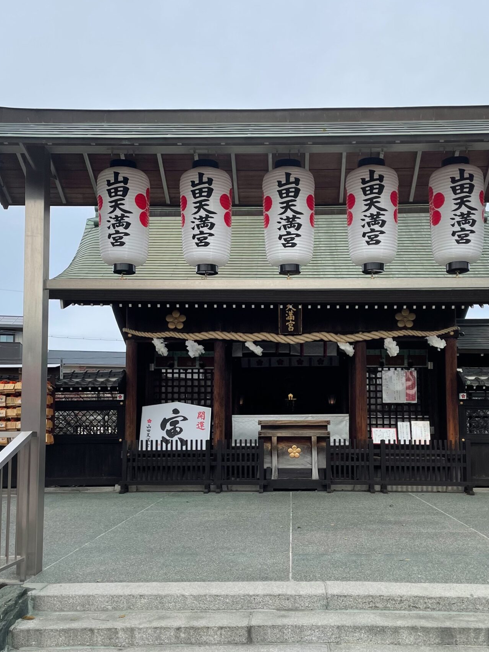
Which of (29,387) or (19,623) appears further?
(29,387)

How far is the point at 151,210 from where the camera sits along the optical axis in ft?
48.0

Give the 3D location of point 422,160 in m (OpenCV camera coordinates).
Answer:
(1.90, -1.75, 6.26)

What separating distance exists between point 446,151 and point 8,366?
1030 cm

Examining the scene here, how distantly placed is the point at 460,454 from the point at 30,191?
30.1 ft

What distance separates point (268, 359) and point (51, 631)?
9781 mm

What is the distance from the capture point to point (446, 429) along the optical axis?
12.3 m

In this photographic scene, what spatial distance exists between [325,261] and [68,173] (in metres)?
8.22

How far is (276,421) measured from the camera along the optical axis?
449 inches

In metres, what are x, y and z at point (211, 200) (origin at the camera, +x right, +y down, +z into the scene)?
(-0.32, -1.24, 5.95)

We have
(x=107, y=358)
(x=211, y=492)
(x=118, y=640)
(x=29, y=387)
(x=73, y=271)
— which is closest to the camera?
(x=118, y=640)

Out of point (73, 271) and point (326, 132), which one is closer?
point (326, 132)

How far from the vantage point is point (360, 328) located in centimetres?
1279

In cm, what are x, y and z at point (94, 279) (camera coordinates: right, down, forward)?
(-146, -44, 581)

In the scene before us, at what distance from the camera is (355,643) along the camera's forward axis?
3.82 m

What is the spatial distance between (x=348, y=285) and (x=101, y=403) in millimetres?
8192

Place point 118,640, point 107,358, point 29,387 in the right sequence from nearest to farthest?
point 118,640, point 29,387, point 107,358

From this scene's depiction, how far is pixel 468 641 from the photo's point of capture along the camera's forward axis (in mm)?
3784

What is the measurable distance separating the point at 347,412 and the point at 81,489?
6317mm

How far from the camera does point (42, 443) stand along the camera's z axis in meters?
5.29

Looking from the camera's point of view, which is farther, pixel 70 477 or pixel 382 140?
pixel 70 477

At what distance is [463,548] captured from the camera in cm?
596

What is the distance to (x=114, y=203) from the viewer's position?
600 centimetres
